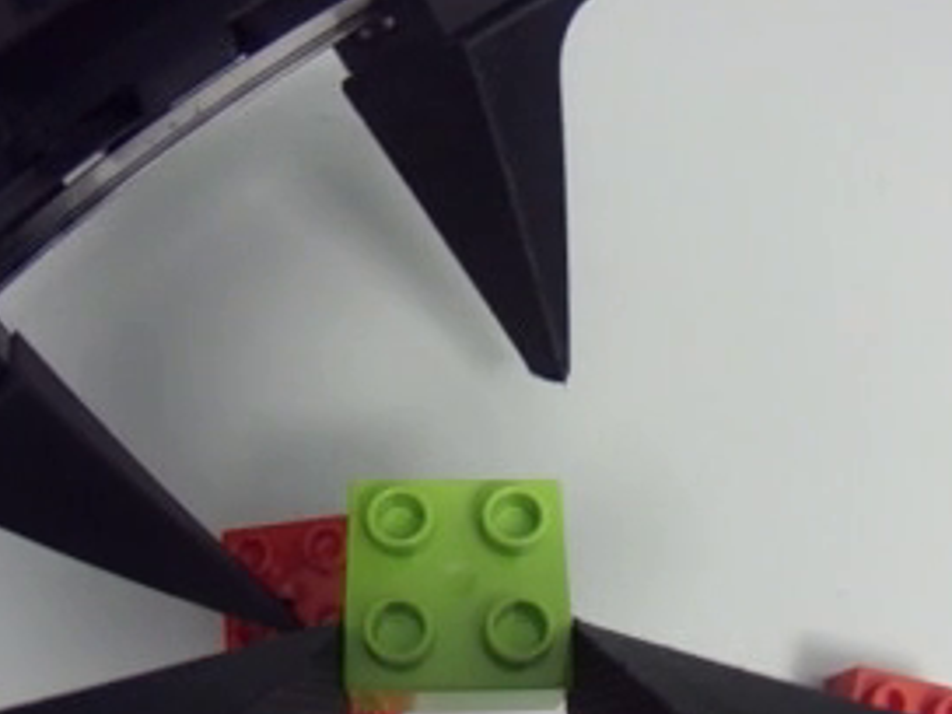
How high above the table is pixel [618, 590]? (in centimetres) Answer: 0.0 cm
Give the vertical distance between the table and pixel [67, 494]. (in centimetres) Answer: 8.6 cm
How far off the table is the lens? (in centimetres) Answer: 18.0 cm
